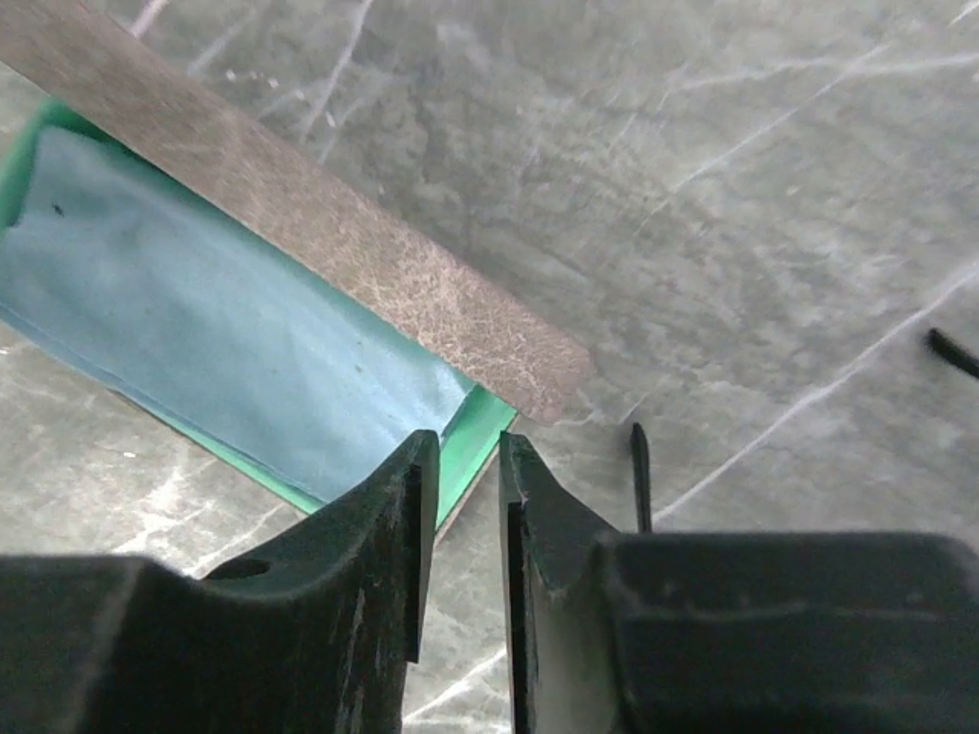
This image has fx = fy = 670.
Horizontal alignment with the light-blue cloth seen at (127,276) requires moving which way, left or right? left
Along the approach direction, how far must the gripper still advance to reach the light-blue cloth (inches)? 2.5 in
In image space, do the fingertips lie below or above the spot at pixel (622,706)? above
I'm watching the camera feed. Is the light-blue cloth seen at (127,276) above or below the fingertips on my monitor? above
